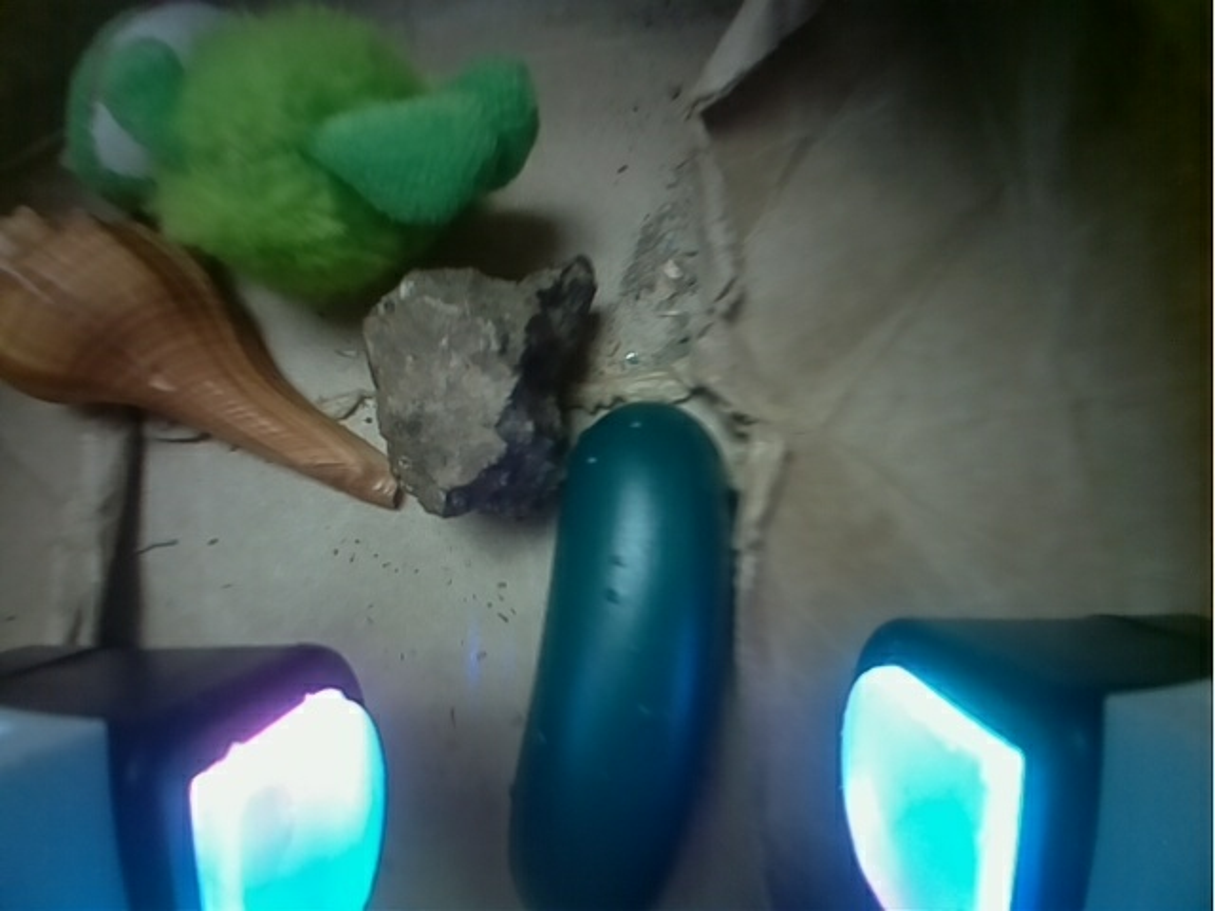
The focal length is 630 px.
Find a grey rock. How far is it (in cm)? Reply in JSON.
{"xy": [475, 352], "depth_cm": 7.9}
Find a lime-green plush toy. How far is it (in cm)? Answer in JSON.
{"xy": [280, 141], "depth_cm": 7.6}
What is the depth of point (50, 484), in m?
0.106
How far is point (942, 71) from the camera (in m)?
0.093
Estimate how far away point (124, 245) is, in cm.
8.8
